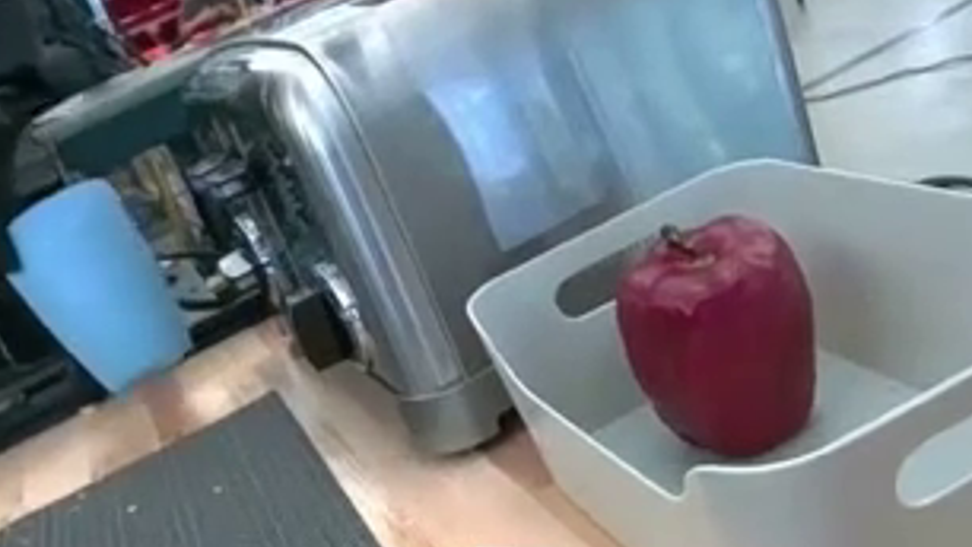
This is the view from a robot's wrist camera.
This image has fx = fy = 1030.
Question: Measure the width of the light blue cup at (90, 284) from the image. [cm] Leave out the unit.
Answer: 7.1

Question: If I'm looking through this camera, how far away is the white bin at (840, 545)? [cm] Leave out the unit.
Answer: 24.4

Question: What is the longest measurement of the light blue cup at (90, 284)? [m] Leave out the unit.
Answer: 0.114

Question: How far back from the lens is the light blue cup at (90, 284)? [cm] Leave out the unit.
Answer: 57.1

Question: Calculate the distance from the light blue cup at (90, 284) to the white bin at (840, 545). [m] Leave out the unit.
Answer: 0.448

